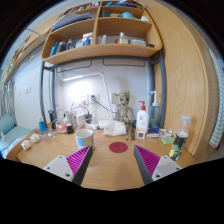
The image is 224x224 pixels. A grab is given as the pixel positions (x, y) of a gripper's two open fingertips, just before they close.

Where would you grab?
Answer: [[135, 135], [146, 137]]

